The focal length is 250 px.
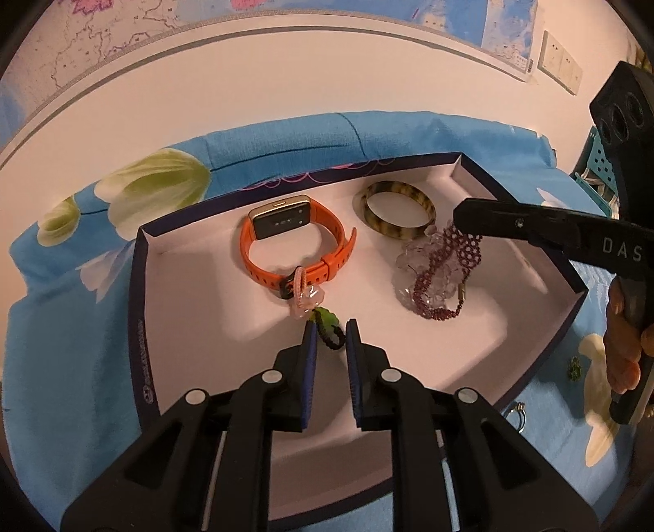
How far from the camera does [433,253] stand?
6.12 inches

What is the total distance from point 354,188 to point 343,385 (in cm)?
14.6

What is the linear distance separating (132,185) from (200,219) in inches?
4.09

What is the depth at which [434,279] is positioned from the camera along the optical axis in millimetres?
144

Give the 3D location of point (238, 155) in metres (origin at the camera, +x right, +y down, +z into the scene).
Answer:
(-0.082, -0.098, 0.203)

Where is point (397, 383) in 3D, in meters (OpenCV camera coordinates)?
(0.022, 0.038, 0.072)

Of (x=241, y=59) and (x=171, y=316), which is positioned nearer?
(x=171, y=316)

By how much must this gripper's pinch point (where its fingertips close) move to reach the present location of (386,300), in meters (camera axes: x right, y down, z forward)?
(0.035, -0.013, 0.017)

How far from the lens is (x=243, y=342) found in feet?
0.417

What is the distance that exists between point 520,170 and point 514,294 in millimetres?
264

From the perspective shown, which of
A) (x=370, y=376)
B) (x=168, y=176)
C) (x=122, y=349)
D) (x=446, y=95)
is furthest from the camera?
(x=446, y=95)

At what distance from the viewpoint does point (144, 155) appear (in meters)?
0.175

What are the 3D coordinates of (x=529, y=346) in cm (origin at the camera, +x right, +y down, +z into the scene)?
(14.1, 5.8, 12.8)

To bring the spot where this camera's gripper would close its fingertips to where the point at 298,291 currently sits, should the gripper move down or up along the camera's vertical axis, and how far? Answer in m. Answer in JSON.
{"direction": "up", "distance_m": 0.020}

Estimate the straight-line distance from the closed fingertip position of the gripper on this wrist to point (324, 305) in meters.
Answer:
0.017

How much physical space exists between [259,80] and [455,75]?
9.32 inches

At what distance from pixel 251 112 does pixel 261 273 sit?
0.161 meters

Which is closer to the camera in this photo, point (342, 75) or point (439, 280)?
point (439, 280)

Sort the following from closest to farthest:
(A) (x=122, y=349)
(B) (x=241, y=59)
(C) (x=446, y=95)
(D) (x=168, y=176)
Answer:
(A) (x=122, y=349), (B) (x=241, y=59), (D) (x=168, y=176), (C) (x=446, y=95)

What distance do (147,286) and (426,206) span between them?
0.216 meters

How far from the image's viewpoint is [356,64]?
189 millimetres

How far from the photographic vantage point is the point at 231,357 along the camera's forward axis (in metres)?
0.122

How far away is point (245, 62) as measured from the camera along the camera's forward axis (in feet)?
0.512

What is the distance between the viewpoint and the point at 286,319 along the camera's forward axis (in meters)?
0.137

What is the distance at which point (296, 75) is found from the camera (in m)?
0.182

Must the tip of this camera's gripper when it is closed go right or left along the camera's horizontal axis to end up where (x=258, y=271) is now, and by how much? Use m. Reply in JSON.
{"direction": "left", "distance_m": 0.039}

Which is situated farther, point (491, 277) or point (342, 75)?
point (342, 75)
